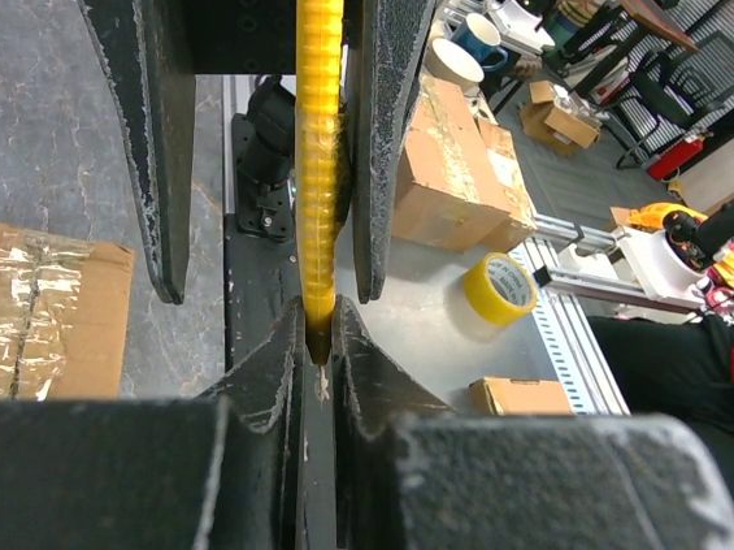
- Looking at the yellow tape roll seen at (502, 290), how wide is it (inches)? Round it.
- 4 inches.
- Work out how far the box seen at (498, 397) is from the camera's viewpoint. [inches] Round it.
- 23 inches.
